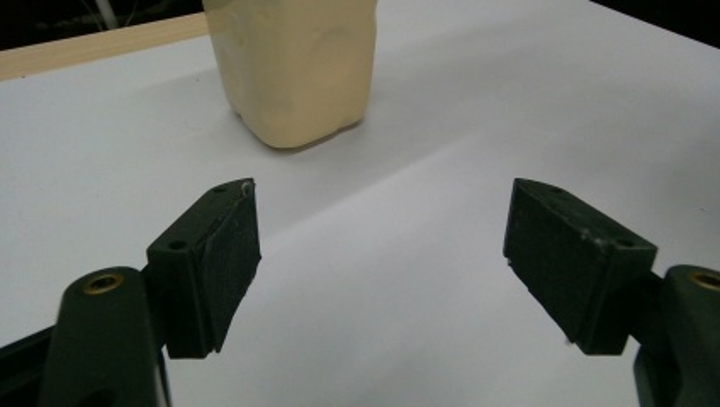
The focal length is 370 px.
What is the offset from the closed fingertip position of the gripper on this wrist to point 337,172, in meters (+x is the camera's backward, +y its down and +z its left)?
(-0.129, -0.016, 0.019)

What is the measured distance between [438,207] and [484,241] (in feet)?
0.108

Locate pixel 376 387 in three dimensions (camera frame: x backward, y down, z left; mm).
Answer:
(-154, 77, -7)

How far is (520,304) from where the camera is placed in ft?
0.602

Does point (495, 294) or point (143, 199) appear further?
point (143, 199)

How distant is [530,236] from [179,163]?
213 mm

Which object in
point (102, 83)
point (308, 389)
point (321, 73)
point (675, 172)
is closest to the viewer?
point (308, 389)

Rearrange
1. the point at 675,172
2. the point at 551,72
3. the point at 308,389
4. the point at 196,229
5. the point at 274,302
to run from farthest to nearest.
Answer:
the point at 551,72
the point at 675,172
the point at 274,302
the point at 308,389
the point at 196,229

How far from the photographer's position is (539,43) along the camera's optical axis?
1.255 feet

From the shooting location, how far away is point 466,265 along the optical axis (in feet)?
0.646

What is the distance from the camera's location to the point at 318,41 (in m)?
0.194

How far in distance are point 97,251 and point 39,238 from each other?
33 mm

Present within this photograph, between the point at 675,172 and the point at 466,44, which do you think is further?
the point at 466,44

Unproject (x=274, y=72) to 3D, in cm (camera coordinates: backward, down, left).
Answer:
(-19.5, -7.0, 4.6)

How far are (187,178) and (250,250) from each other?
15.0 centimetres

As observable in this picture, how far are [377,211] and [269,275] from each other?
0.072 metres

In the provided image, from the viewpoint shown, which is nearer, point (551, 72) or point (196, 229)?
point (196, 229)

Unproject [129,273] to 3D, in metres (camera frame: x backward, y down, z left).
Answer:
(-0.071, 0.014, 0.045)

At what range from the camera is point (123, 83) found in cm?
28.6

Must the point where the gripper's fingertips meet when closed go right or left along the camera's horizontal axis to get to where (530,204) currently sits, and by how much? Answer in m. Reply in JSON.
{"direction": "right", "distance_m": 0.039}

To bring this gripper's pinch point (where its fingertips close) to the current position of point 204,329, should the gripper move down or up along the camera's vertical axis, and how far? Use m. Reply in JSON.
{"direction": "down", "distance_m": 0.030}

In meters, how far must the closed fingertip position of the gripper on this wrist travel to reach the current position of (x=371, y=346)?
0.089

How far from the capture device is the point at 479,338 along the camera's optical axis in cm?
17.1

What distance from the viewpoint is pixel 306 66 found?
20.0 cm

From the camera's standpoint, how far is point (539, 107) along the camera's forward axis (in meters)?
0.302

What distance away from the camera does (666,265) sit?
0.206 metres

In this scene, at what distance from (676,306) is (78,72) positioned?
0.383 metres
